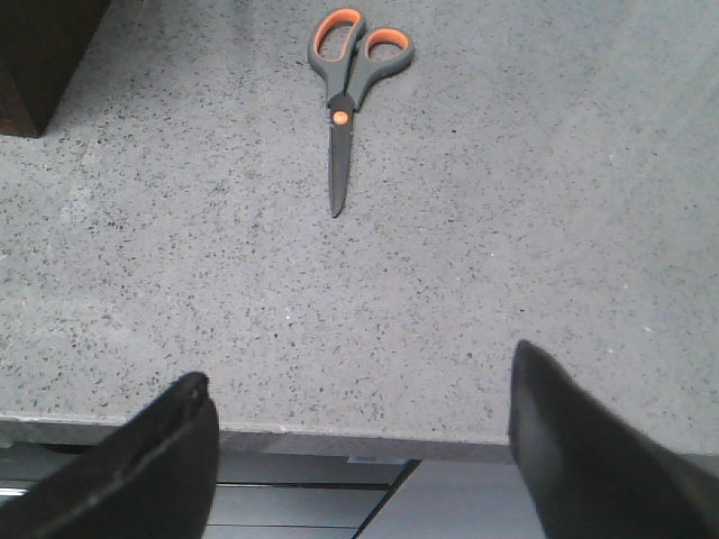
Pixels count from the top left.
In the pointing direction, the distance still to close between the jaws and the scissors at (348, 73) is 328 mm.
In the tool frame, the scissors at (348, 73)'s up/down displacement from the approach line is 54 mm up.
The TCP must translate sideways to align with the scissors at (348, 73), by 11 mm left.
